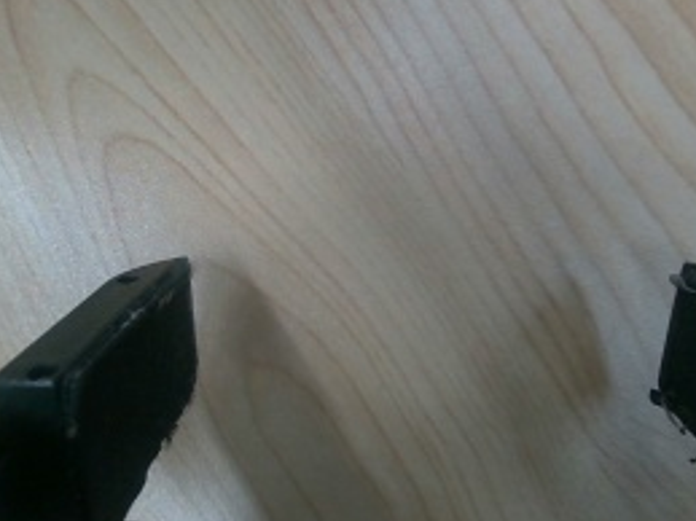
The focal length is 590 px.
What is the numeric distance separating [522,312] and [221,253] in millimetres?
59

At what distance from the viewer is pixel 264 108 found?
0.377ft

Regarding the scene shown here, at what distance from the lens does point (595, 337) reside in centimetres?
11.1

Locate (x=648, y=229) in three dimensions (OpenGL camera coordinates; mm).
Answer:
(60, 6, -113)

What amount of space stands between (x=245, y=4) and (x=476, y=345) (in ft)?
0.267

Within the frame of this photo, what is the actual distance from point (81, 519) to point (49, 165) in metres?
0.072

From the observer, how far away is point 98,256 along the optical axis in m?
0.111

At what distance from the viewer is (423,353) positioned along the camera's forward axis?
4.33 inches

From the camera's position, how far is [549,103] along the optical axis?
116 mm

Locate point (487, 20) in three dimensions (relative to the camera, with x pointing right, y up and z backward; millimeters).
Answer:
(29, 49, -118)

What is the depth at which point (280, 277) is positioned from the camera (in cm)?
11.1

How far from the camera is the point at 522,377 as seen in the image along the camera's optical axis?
0.110 m

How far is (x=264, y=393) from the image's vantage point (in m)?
0.109

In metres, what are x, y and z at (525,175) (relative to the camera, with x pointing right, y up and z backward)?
(0.035, 0.017, -0.114)

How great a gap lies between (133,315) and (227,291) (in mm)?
36

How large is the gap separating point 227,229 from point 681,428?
0.312 ft

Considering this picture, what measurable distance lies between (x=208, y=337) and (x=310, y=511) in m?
0.037

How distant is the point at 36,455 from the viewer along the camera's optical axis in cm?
6.3
